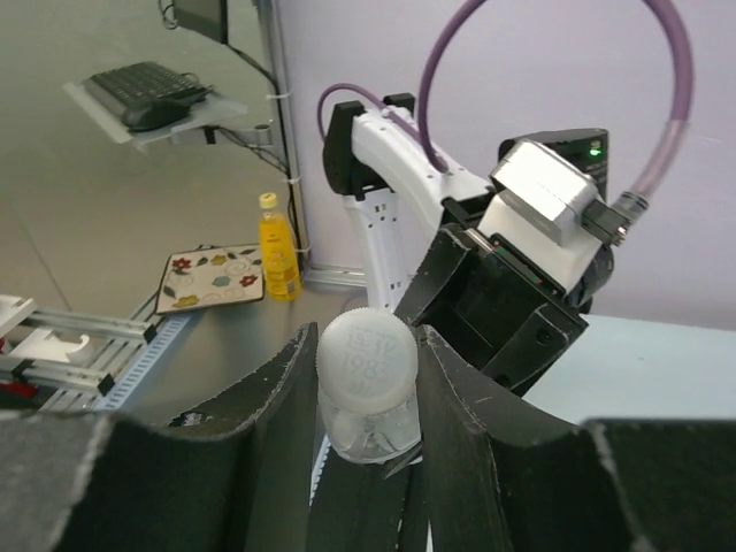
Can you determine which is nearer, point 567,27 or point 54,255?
point 567,27

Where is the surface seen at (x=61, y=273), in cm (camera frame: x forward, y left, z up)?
(124.1, 86.9, 1.6)

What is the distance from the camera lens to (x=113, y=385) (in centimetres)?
74.4

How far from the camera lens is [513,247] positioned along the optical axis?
23.8cm

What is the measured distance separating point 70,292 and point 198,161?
52.8 centimetres

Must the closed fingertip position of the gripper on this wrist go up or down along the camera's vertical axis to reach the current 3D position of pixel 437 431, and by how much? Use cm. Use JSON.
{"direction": "down", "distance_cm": 1.7}

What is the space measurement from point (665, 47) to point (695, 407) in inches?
21.28

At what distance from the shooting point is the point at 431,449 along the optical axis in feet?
0.360

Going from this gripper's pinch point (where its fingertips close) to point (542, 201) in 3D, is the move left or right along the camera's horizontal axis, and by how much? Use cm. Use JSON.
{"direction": "right", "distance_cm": 7.5}

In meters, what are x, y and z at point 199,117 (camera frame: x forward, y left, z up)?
(0.689, 0.268, 0.248)

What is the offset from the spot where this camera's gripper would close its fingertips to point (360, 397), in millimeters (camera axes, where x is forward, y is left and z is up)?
(-12, 3, -19)

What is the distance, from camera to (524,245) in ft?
0.767

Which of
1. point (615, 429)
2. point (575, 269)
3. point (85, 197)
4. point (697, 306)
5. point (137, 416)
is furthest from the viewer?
point (85, 197)

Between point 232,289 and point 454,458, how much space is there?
903 mm

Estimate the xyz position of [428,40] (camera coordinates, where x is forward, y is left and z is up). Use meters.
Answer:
(0.698, -0.086, 0.372)

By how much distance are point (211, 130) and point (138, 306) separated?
1.378 ft

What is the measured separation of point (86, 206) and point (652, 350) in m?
1.396

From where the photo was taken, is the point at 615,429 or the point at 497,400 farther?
the point at 497,400

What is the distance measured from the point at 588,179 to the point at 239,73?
76.4 centimetres

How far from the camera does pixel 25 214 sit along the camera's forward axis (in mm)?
1365

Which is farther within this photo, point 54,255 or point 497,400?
point 54,255

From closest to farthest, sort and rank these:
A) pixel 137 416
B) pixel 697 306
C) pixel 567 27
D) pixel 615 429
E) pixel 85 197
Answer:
1. pixel 615 429
2. pixel 567 27
3. pixel 137 416
4. pixel 697 306
5. pixel 85 197

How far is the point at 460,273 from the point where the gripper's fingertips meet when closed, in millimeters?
111

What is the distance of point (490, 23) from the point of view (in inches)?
26.25

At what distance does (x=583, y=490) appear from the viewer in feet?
0.126

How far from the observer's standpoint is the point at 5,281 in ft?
4.272

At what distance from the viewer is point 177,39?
0.869 meters
